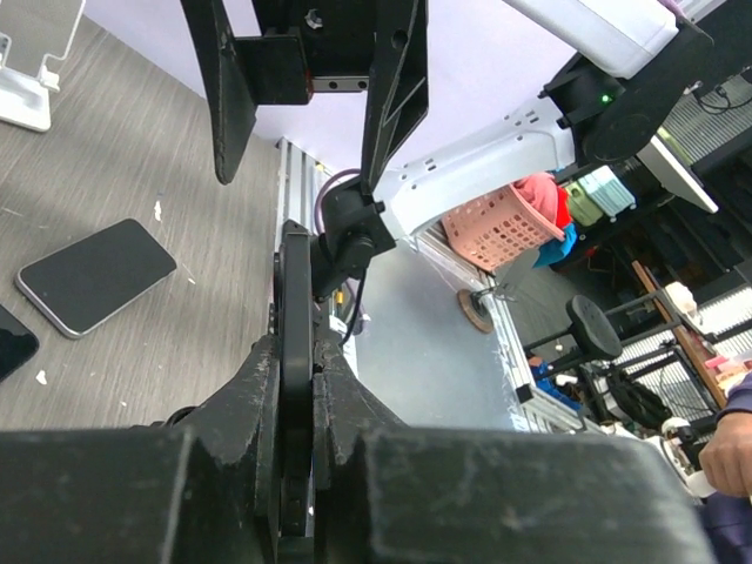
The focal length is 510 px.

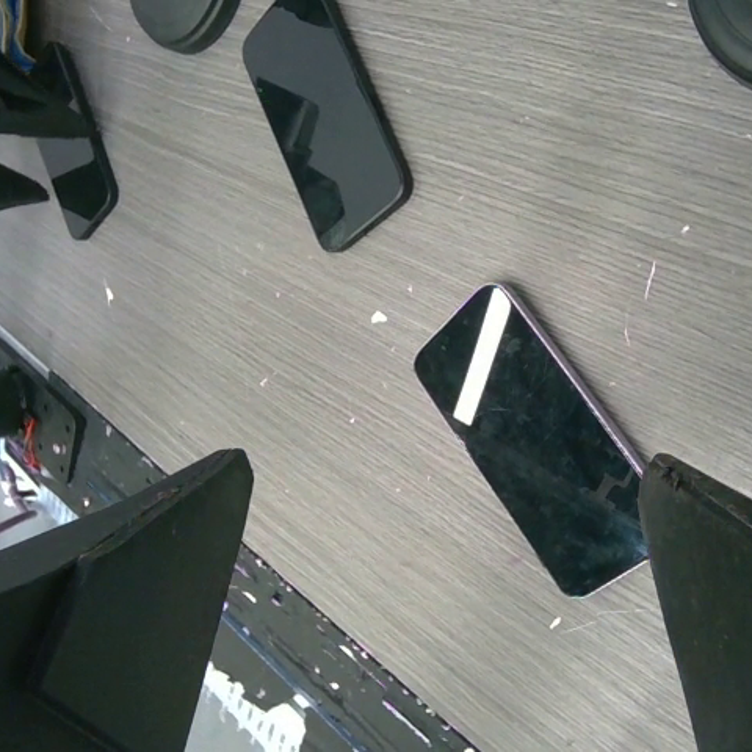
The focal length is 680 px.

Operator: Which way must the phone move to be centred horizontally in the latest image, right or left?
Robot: left
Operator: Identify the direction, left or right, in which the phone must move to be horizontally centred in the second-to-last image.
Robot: right
